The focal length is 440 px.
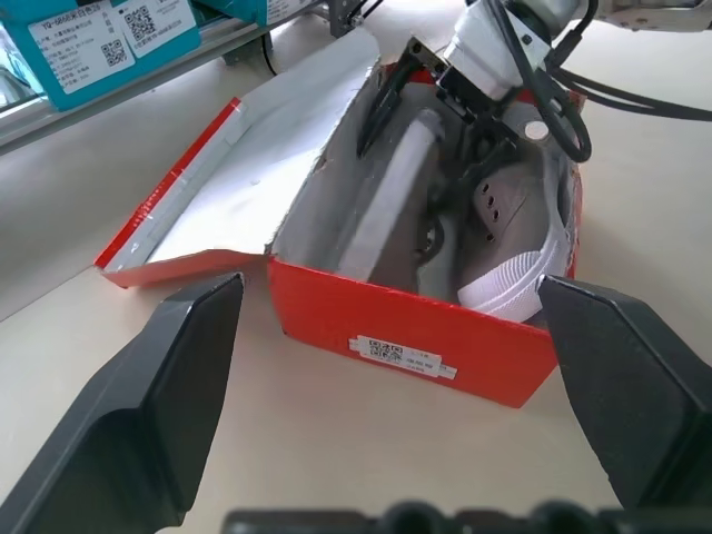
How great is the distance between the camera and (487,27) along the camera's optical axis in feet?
0.740

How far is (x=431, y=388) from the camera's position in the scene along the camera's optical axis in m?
0.256

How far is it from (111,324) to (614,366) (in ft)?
0.991

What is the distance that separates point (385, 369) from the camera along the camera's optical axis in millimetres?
264

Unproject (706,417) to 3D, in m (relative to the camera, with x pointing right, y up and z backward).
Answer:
(0.048, -0.021, -0.059)

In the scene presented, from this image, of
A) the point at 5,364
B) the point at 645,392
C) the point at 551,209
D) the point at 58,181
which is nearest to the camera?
the point at 645,392

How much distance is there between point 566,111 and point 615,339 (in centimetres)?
18.3

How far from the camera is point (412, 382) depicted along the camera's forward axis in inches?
10.20

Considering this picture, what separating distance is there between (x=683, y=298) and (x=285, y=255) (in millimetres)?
262

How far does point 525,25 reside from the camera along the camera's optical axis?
8.91 inches

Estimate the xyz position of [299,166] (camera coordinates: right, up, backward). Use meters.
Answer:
(-0.033, 0.060, -0.258)

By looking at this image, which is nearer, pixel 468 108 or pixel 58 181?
pixel 468 108

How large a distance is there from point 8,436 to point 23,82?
10.19 inches

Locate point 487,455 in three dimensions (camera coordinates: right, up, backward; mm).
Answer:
(71, -102, -233)

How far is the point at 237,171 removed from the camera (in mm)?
315

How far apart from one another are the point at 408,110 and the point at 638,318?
27.4cm

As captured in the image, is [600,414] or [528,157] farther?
[528,157]

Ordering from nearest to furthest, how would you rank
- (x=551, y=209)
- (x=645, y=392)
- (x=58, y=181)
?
(x=645, y=392)
(x=551, y=209)
(x=58, y=181)

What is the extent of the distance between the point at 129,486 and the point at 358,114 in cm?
27.3

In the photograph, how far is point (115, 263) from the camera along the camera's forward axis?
0.291 meters

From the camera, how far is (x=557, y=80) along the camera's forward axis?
0.777 ft

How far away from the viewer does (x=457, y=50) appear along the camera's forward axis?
240 millimetres

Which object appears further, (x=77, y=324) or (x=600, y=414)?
(x=77, y=324)
